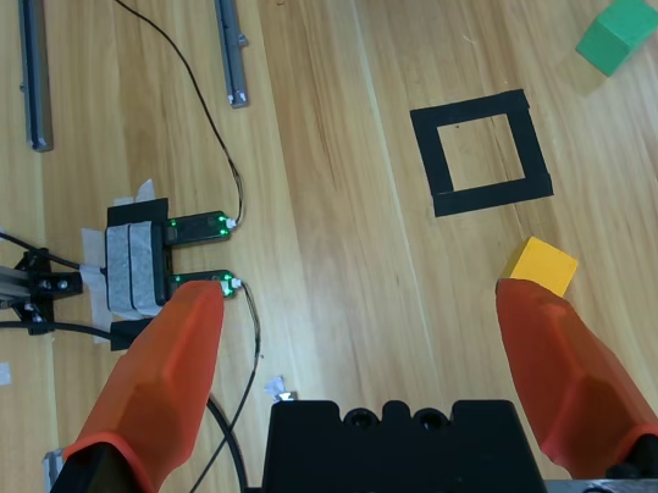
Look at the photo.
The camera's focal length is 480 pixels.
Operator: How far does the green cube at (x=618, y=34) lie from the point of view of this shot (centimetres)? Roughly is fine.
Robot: Close to 39 centimetres.
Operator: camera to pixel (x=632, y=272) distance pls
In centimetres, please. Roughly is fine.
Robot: Maybe 38 centimetres.
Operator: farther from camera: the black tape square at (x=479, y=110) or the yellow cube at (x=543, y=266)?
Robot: That would be the black tape square.
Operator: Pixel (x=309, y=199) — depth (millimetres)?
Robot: About 420 millimetres from the camera.
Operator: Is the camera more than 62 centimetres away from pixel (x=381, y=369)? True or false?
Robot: false
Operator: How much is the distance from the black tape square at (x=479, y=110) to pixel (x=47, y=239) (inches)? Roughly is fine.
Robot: About 16 inches.
